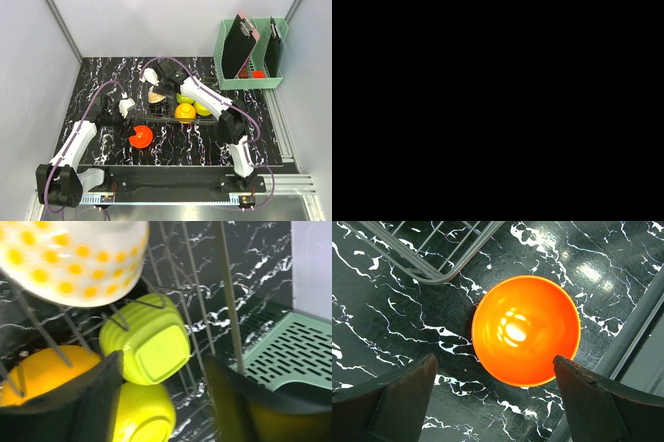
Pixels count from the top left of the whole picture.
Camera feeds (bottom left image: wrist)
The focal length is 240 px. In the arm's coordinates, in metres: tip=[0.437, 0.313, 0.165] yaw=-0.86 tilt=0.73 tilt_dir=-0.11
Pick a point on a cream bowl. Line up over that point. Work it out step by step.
Cream bowl: at (58, 237)
Where the gripper would land: (88, 300)
Error right in the picture: about -0.041 m
Error up in the picture: about 0.070 m
Picture right, in the arm's axes = (cos(yaw), sin(yaw)) = (cos(-0.86), sin(-0.86)) = (0.652, -0.758)
Picture up, in the arm's axes = (-sin(yaw), cos(yaw)) = (0.758, 0.652)
Move = error right * picture right + error up * picture up = -0.041 * (0.652, -0.758) + 0.070 * (0.758, 0.652) = (0.026, 0.077) m
Goal = tip + move = (0.437, 0.313) + (0.026, 0.077) = (0.463, 0.390) m
Distance to move = sqrt(0.026^2 + 0.077^2) = 0.081 m
Lined up before the move (within 0.02 m)? 0.081 >= 0.02, so no
